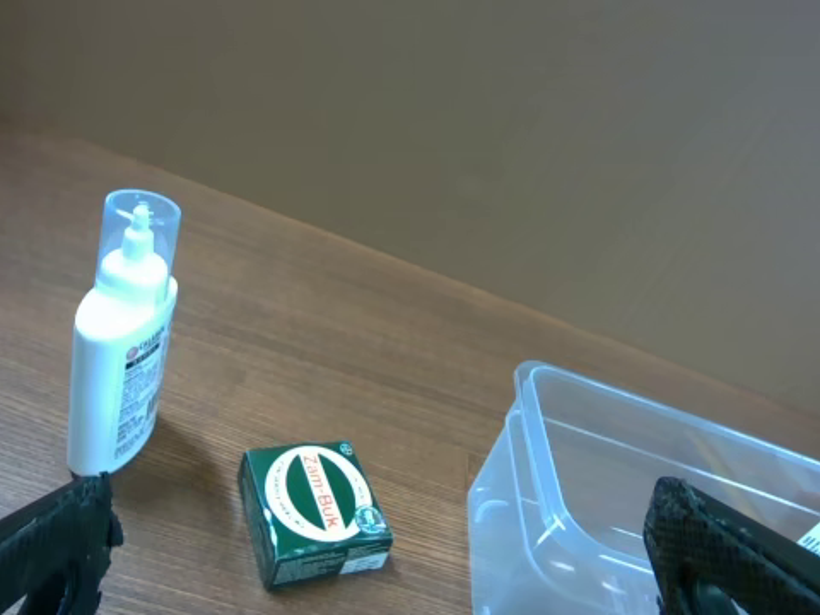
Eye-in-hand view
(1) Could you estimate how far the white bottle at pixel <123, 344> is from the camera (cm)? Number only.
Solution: 23.0
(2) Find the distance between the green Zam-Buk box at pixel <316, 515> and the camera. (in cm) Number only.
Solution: 26.5
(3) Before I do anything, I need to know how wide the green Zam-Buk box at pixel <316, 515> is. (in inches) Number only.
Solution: 2.5
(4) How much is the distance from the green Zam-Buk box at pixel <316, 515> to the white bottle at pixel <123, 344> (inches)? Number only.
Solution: 4.7
